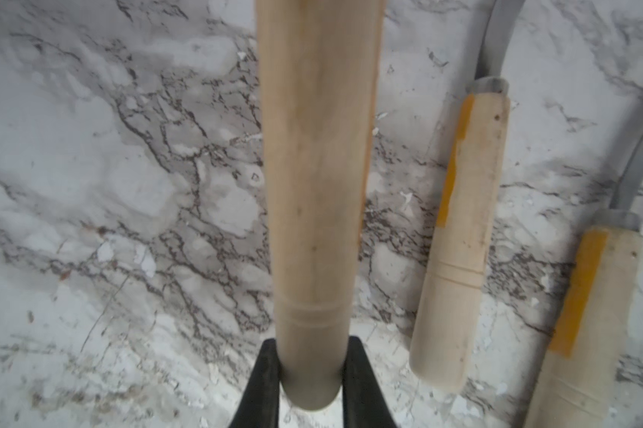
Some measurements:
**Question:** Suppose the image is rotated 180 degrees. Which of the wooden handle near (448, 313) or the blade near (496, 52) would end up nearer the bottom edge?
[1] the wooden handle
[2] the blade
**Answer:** 2

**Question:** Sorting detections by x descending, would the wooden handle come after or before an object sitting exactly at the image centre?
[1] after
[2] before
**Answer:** 2

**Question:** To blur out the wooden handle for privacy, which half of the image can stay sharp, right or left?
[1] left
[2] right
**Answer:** 1

